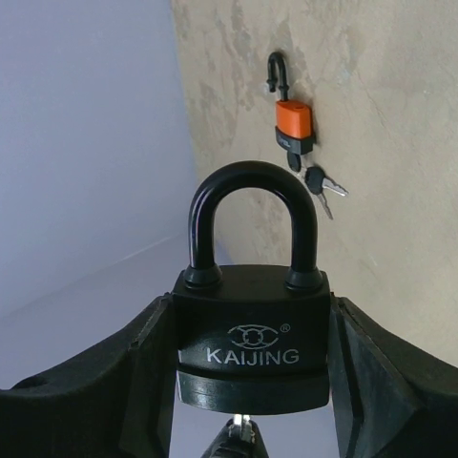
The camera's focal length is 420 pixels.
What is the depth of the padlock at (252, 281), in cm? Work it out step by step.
True size ~ 8.7 cm
Opposite edges: (252, 161), (252, 413)
Size in the image = 413 - 161 = 252 px
Distance from the camera = focal length * true size / size in the image = 420 * 8.7 / 252 = 14.5 cm
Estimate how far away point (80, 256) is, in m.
0.880
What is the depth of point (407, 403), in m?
0.068
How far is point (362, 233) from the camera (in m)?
0.406
